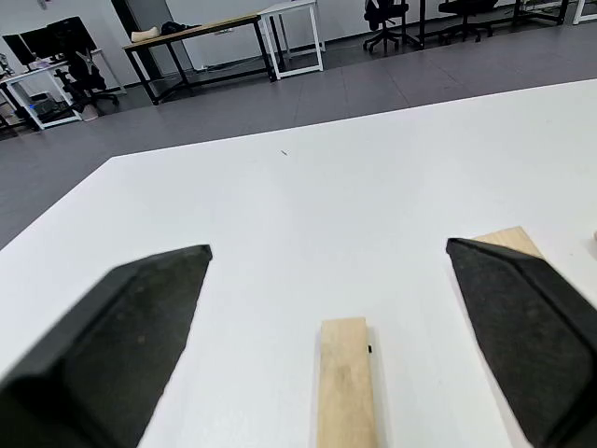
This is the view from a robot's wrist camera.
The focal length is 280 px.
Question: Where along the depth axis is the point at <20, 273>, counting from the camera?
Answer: 0.332 metres

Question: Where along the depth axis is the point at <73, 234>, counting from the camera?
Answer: 0.371 metres

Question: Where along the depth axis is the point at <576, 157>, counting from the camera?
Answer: 0.282 metres

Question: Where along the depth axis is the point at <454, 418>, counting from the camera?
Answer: 0.144 metres

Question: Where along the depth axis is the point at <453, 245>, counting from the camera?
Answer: 0.093 metres

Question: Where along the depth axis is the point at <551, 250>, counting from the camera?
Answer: 0.206 metres

